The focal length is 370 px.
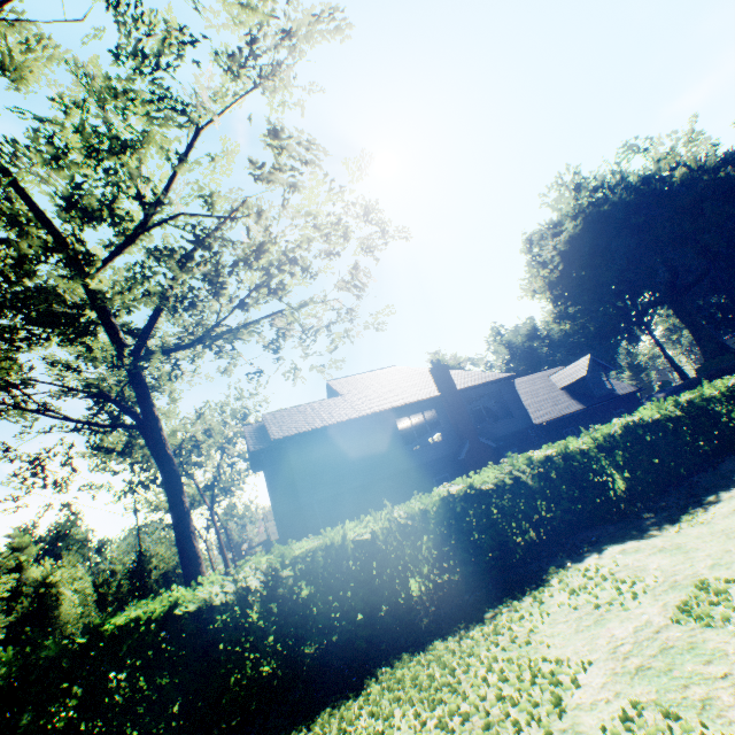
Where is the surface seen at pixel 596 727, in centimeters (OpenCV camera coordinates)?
(226, 356, 363)

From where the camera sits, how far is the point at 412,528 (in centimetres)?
895

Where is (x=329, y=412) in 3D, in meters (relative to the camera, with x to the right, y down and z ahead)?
(-2.21, 2.61, 21.16)

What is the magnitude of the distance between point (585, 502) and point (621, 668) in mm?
7026

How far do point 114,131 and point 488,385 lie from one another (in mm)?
21795

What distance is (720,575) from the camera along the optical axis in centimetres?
545

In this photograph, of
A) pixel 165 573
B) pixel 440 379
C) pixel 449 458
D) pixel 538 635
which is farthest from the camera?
pixel 165 573

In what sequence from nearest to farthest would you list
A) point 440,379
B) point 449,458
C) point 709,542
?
point 709,542
point 449,458
point 440,379

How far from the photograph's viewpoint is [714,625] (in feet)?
14.4

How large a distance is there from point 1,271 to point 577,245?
1959 inches

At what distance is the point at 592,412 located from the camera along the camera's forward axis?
82.7 feet

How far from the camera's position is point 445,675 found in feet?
18.1

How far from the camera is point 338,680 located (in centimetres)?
662

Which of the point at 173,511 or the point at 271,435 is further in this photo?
the point at 271,435

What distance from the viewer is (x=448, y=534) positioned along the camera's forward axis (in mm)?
9211

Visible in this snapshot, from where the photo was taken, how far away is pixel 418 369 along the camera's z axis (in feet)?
89.6

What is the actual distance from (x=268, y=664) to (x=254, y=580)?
1.53 m

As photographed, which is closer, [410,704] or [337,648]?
[410,704]

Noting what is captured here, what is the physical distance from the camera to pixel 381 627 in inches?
316

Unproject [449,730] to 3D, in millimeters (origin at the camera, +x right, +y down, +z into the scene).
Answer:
(959, 4246, 4293)

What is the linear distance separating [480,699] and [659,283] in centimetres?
6241

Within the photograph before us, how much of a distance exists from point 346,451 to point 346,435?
87 centimetres

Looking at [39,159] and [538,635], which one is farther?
[39,159]
